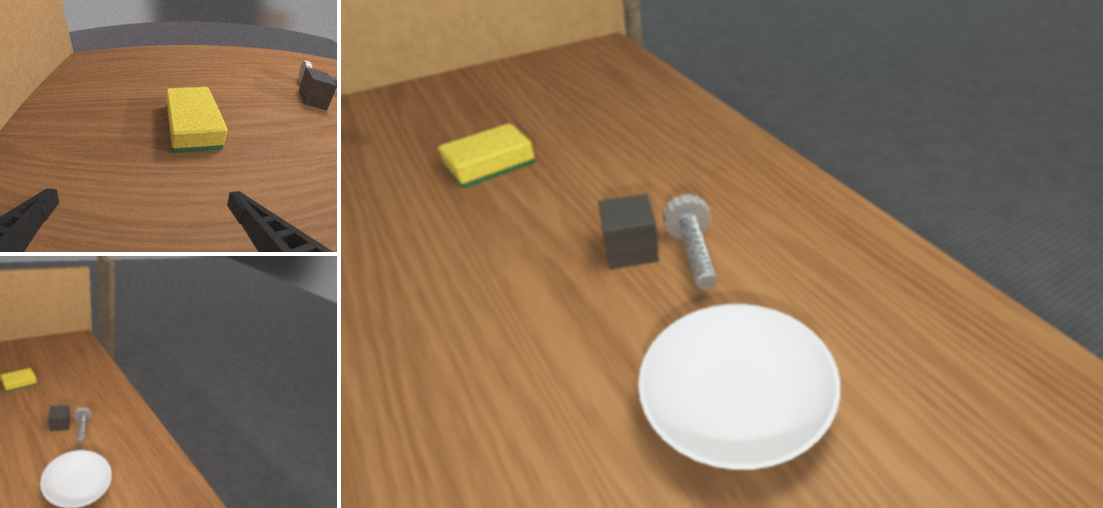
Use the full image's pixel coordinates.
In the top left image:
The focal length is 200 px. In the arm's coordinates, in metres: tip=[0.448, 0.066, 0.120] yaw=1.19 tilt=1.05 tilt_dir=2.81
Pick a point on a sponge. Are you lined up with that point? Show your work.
Sponge: at (194, 120)
Spot straight below the gripper: (151, 243)
Gap right in the picture ≈ 0.049 m
Gap up in the picture ≈ 0.114 m
Picture right, in the arm's axes = (cos(yaw), sin(yaw)) = (cos(1.19), sin(1.19)) = (0.372, 0.928)
Picture up, in the arm's axes = (-sin(yaw), cos(yaw)) = (-0.928, 0.372)
Move = gap right · picture right + gap up · picture up = 0.049 · (0.372, 0.928) + 0.114 · (-0.928, 0.372) = (-0.088, 0.088) m
Target = tip + move = (0.448, 0.066) + (-0.088, 0.088) = (0.360, 0.154) m
Length of the move = √((-0.088)² + 0.088²) = 0.124 m
Lined up (within 0.02 m)? 0.124 ≥ 0.02, so no
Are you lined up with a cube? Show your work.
Cube: at (316, 89)
Spot straight below the gripper: (151, 243)
Gap right in the picture ≈ 0.270 m
Gap up in the picture ≈ 0.168 m
Picture right, in the arm's axes = (cos(yaw), sin(yaw)) = (cos(1.19), sin(1.19)) = (0.372, 0.928)
Picture up, in the arm's axes = (-sin(yaw), cos(yaw)) = (-0.928, 0.372)
Move = gap right · picture right + gap up · picture up = 0.270 · (0.372, 0.928) + 0.168 · (-0.928, 0.372) = (-0.055, 0.313) m
Target = tip + move = (0.448, 0.066) + (-0.055, 0.313) = (0.393, 0.379) m
Length of the move = √((-0.055)² + 0.313²) = 0.318 m
Lined up (within 0.02 m)? 0.318 ≥ 0.02, so no
